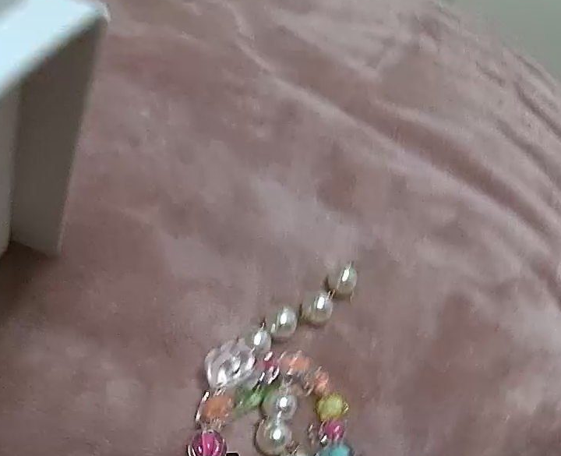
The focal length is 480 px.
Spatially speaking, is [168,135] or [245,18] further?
[245,18]

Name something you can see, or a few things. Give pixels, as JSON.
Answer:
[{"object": "colourful bead bracelet", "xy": [256, 397]}]

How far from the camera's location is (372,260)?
0.662 feet

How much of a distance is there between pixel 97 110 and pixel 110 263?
8.4cm

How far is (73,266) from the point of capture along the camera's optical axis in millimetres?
152

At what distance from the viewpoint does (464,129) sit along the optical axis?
32.0cm

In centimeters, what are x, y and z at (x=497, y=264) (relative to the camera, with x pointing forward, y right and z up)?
(23.3, 11.4, -1.3)

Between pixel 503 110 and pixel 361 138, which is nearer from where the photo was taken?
pixel 361 138

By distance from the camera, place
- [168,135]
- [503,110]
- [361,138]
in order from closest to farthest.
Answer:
[168,135] → [361,138] → [503,110]

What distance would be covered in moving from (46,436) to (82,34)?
106mm

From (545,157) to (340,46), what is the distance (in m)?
0.180

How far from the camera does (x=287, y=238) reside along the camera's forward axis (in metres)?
0.193

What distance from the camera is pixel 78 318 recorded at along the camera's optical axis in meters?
0.141

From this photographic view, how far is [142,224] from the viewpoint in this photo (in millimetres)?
171

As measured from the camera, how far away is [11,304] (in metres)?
0.135

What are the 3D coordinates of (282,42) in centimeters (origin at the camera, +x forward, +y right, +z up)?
(32.2, 0.6, 13.2)

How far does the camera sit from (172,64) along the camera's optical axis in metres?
0.248

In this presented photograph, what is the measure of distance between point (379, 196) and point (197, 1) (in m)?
0.204
